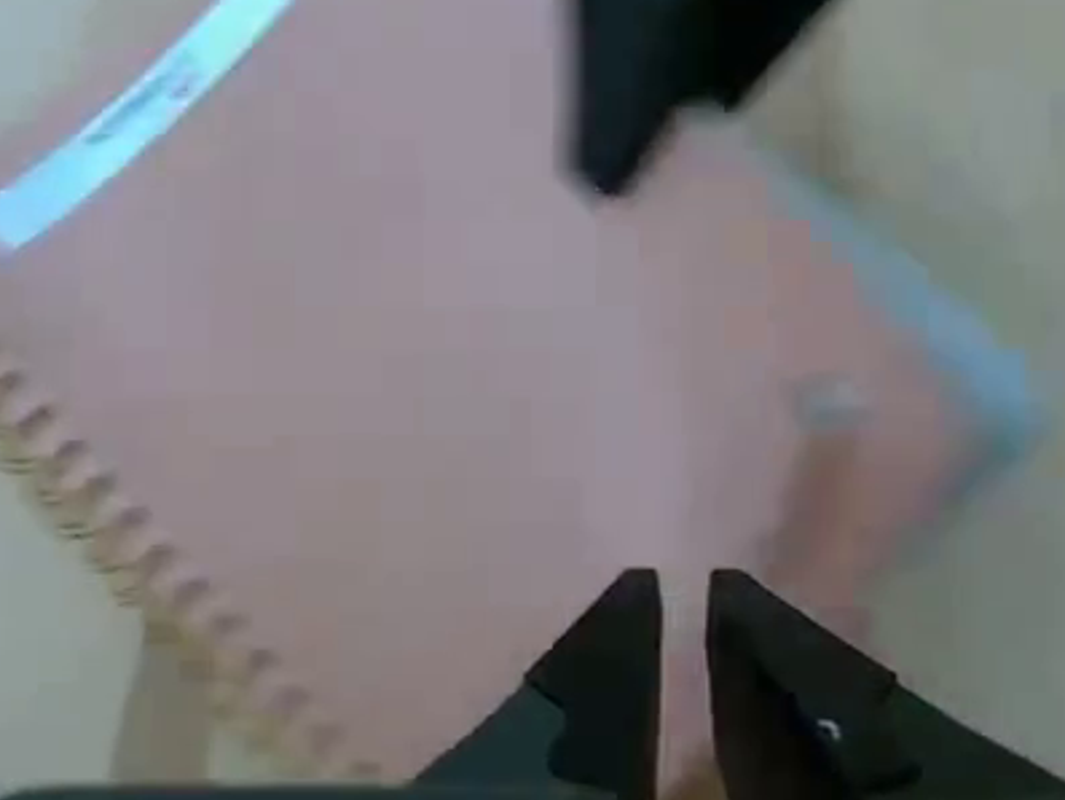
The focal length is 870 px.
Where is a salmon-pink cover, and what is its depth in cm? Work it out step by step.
Pixel: (390, 387)
Opposite edges: (150, 614), (708, 123)
Span in the image = √((708 - 150)² + (614 - 123)²) = 743 px
Physical span ≈ 13.0 cm
Depth = focal length × physical span / span in the image = 870 × 13.0 / 743 = 15.2 cm
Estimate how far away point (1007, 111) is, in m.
0.222
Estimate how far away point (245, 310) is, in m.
0.170
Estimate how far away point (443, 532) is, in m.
0.160
